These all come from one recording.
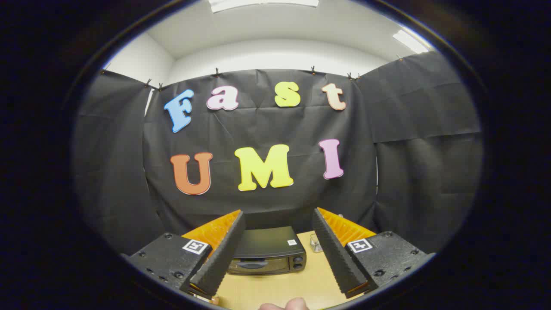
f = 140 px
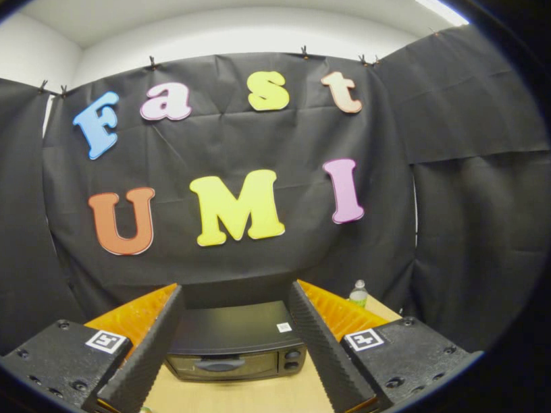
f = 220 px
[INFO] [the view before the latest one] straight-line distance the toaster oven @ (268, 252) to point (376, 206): 1016 millimetres
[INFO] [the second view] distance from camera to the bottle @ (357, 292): 620 millimetres
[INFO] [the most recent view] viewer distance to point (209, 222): 811 millimetres
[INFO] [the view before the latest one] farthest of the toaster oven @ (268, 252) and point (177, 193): Point (177, 193)
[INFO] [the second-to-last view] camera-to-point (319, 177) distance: 902 millimetres
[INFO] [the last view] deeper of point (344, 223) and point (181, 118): Point (344, 223)
